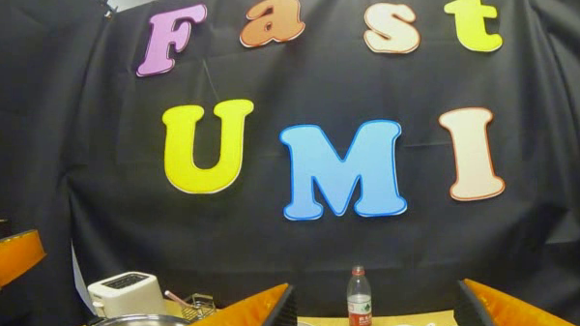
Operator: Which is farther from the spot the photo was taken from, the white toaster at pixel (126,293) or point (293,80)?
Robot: Point (293,80).
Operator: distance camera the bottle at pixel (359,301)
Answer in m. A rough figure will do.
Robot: About 0.69 metres.
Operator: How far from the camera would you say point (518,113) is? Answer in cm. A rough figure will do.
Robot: About 74 centimetres.
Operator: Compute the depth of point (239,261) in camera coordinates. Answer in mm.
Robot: About 908 millimetres.
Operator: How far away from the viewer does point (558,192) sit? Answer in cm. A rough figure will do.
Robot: About 62 centimetres.
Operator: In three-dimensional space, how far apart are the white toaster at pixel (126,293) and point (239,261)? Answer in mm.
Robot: About 379 millimetres.
